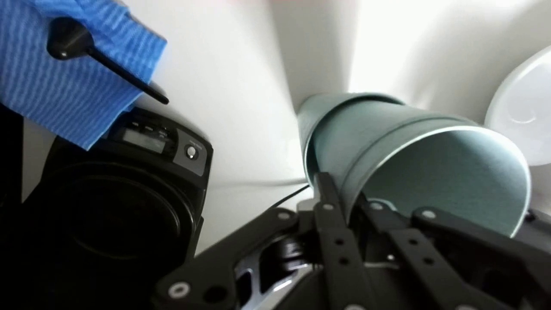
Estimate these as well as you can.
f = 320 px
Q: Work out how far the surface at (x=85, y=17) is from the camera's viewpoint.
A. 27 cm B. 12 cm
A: A
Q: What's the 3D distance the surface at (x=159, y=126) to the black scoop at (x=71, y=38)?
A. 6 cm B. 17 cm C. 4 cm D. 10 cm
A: D
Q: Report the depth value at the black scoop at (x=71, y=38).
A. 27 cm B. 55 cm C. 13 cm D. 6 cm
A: A
